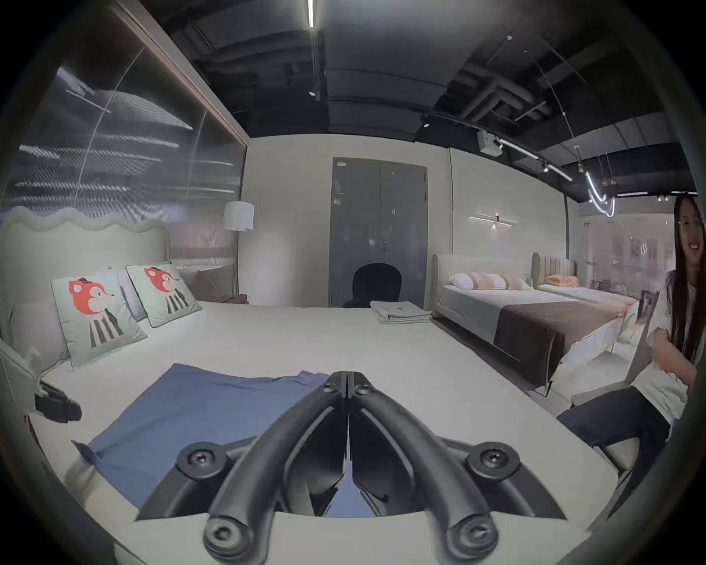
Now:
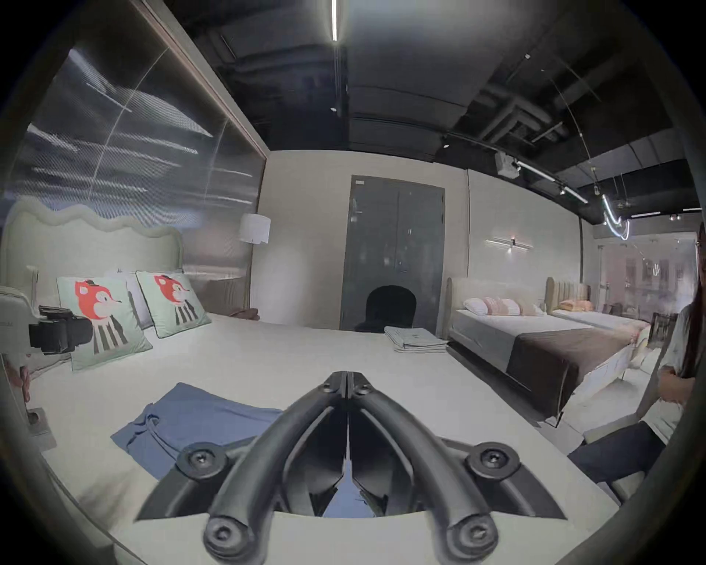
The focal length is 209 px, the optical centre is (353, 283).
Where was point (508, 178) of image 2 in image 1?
[491, 156]
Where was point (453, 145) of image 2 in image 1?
[434, 124]
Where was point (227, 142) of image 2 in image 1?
[207, 133]
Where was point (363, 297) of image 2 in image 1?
[349, 275]
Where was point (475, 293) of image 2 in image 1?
[461, 269]
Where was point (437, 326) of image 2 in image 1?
[425, 301]
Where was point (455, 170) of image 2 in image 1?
[437, 149]
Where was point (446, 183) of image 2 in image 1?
[428, 162]
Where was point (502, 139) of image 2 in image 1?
[484, 117]
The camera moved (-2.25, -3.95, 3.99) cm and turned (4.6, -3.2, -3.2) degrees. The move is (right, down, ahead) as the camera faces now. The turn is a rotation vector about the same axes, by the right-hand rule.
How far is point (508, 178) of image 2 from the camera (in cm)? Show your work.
Same point in image 1: (491, 156)
Lens distortion: too large to triangulate
Depth ≈ 288.9 cm
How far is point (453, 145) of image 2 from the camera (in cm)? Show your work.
Same point in image 1: (434, 124)
Lens distortion: too large to triangulate
Depth ≈ 285.4 cm
